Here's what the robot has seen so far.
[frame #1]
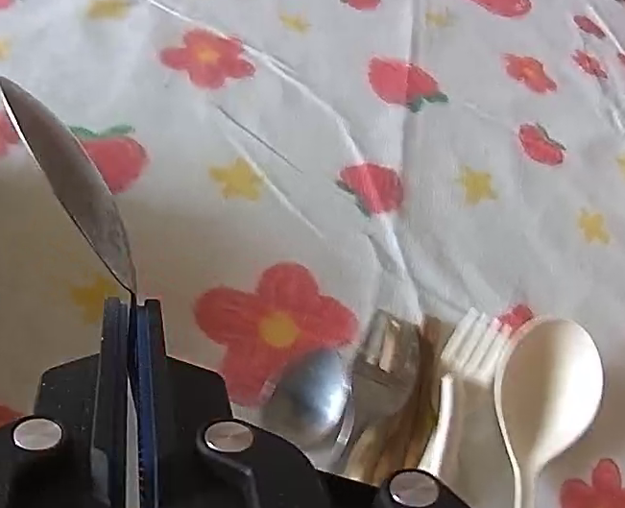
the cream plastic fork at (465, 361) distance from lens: 26 cm
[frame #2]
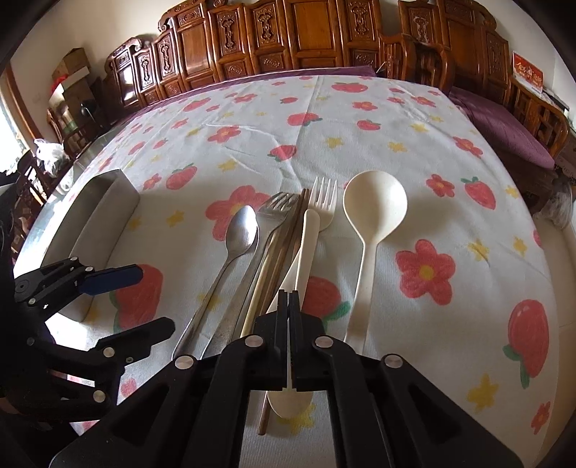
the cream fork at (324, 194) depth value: 20 cm
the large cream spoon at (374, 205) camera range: 17 cm
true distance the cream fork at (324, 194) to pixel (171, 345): 19 cm
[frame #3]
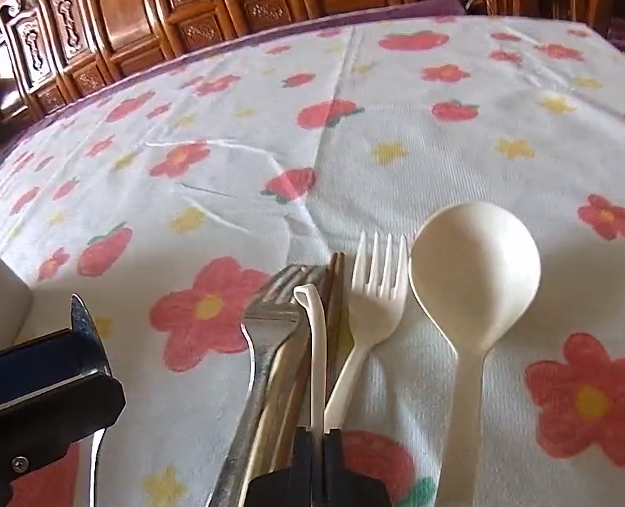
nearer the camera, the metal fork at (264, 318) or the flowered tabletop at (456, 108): the metal fork
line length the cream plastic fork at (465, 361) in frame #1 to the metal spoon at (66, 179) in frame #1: 19 cm
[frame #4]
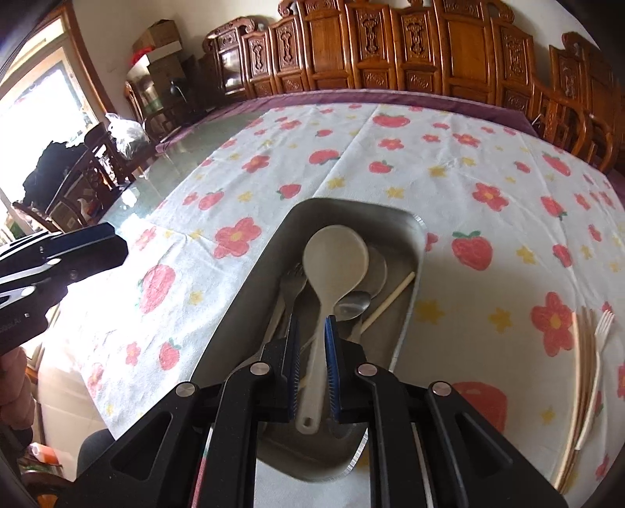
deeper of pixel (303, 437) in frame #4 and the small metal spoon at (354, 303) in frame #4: the small metal spoon at (354, 303) in frame #4
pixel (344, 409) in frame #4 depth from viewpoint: 7 cm
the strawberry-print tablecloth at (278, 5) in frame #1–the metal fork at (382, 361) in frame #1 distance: 26 cm
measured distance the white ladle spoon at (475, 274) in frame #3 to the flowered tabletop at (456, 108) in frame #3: 18 cm
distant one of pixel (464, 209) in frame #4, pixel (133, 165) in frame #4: pixel (133, 165) in frame #4
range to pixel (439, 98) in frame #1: 36 cm
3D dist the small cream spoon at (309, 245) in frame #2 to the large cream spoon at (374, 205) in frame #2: 7 cm
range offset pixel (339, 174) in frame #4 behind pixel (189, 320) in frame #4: 9 cm
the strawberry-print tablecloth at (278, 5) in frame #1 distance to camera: 39 cm
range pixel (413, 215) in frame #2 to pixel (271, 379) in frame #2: 18 cm
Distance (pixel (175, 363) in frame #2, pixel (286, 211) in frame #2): 15 cm
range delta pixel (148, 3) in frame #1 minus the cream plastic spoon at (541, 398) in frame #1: 12 cm
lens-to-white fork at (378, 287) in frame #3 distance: 18 cm
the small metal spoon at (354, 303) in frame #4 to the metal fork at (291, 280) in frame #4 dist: 6 cm
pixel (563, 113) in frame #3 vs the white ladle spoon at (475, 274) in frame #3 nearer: the white ladle spoon at (475, 274) in frame #3
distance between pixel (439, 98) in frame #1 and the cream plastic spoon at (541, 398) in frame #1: 20 cm
